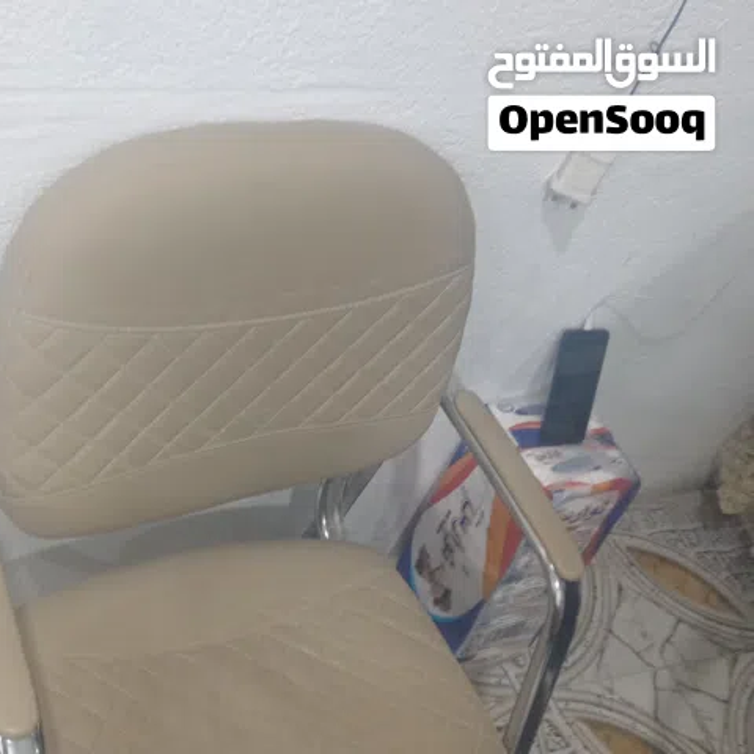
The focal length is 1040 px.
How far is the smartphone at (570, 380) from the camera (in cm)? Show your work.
Edges: (585, 328), (560, 445)
True size across the view ≈ 15.5 cm
Apparent size = √((585 − 560)² + (445 − 328)²) = 120 px
Distance from the camera = focal length × true size / apparent size = 1040 × 15.5 / 120 = 134.3 cm
